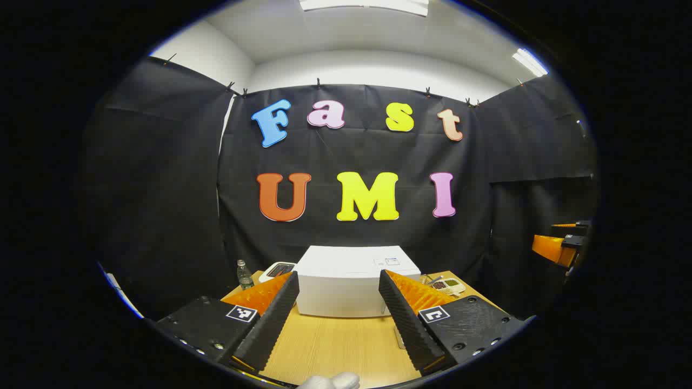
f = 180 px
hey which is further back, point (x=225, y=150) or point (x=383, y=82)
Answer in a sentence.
Point (x=383, y=82) sits farther back.
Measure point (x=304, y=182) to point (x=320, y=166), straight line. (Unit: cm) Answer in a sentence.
My estimate is 13.4 centimetres.
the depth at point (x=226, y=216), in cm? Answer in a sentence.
The camera is 80.8 centimetres from point (x=226, y=216).
